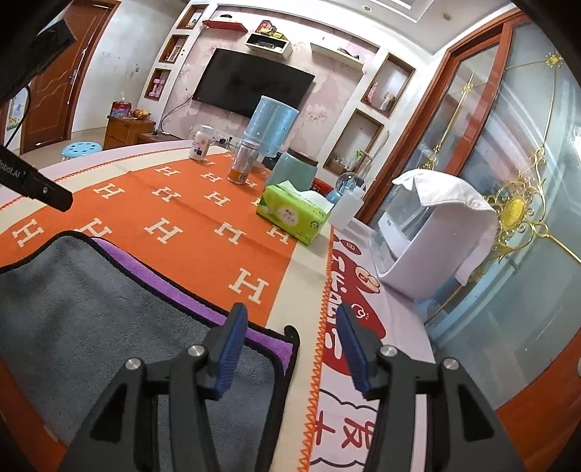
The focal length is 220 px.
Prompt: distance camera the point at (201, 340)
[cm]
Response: 17.7

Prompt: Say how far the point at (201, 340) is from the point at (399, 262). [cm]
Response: 40.0

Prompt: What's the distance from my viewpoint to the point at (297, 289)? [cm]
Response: 32.0

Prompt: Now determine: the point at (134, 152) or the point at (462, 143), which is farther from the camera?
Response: point at (462, 143)

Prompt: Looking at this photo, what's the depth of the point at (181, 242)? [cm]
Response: 27.9

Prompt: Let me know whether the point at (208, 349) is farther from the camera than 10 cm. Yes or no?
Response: No.

